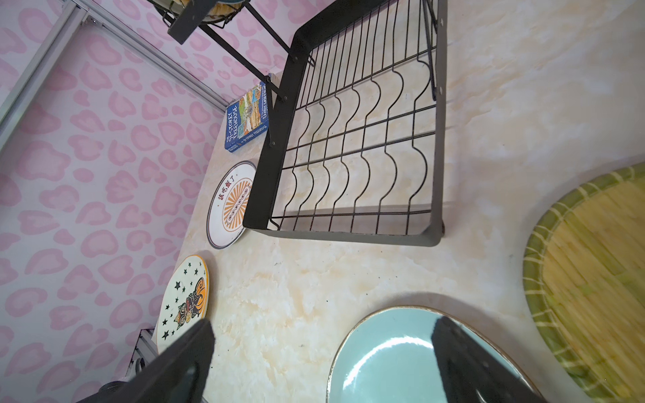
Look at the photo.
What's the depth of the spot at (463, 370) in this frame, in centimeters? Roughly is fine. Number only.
7
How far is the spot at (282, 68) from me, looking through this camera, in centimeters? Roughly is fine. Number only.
66
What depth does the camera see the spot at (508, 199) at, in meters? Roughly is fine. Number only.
0.22
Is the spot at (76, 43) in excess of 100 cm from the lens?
No.
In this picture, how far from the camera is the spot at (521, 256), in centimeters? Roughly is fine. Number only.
20
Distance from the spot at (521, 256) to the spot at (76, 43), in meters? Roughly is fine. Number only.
0.98
